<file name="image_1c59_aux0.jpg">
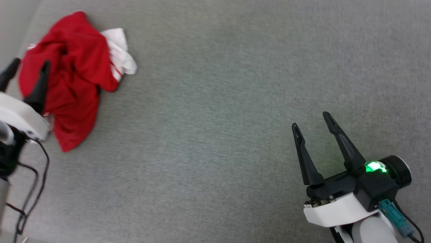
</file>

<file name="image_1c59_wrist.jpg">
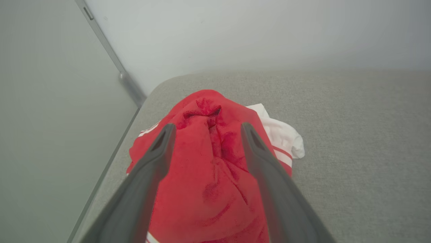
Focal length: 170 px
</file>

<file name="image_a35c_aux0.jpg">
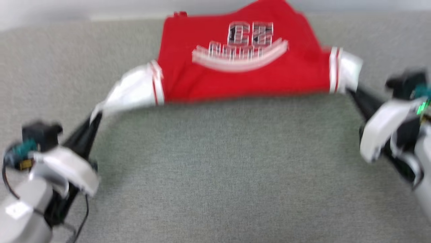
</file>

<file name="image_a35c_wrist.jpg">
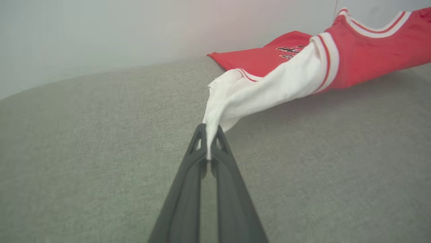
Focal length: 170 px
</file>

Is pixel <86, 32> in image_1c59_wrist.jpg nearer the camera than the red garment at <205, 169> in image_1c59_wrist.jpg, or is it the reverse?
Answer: The red garment at <205, 169> in image_1c59_wrist.jpg is the nearer one.
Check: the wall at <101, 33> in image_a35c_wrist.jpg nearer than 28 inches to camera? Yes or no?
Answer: yes
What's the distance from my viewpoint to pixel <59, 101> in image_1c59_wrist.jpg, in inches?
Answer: Looks like 15.6 inches.
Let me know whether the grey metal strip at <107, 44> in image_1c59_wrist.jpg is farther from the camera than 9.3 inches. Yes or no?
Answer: yes
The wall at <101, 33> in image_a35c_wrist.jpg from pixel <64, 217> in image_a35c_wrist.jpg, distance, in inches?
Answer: About 17.0 inches apart.
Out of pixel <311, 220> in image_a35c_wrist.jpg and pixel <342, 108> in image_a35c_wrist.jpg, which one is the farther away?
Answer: Pixel <342, 108> in image_a35c_wrist.jpg lies farther out.
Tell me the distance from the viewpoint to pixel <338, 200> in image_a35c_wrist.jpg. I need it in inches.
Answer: I'd estimate 5.7 inches.
